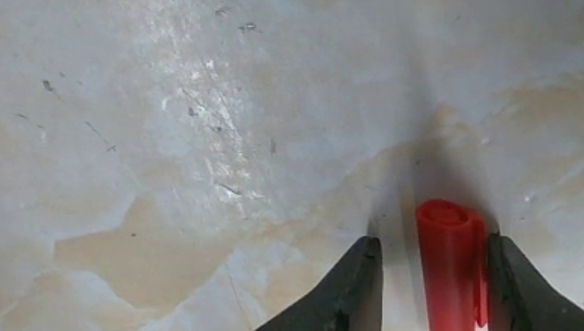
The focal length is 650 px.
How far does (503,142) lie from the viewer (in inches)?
5.22

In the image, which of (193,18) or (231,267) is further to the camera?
(231,267)

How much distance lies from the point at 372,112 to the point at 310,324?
5.6 cm

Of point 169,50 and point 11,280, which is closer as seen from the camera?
point 169,50

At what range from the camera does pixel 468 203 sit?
142 millimetres

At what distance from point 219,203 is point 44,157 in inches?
1.54

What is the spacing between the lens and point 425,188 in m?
0.14

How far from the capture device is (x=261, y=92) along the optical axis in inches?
5.49

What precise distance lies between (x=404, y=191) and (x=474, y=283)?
0.089 ft

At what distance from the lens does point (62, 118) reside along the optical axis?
15.2cm

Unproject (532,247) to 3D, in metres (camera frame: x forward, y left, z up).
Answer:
(0.143, -0.055, -0.019)

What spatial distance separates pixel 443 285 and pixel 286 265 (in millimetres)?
38

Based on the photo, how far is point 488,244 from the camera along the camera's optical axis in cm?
13.6

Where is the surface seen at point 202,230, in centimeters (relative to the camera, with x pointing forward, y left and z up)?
(16.0, 2.0, -1.5)

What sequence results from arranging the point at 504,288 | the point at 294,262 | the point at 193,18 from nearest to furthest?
1. the point at 504,288
2. the point at 193,18
3. the point at 294,262

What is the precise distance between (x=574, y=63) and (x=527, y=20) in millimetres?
13

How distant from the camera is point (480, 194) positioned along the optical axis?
0.14 m

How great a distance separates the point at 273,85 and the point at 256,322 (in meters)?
0.07

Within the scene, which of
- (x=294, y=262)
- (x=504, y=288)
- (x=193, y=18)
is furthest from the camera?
(x=294, y=262)

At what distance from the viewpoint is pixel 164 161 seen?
153mm

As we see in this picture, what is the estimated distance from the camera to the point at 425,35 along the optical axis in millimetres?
126

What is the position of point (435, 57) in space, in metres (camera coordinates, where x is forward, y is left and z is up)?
(0.127, -0.029, 0.022)
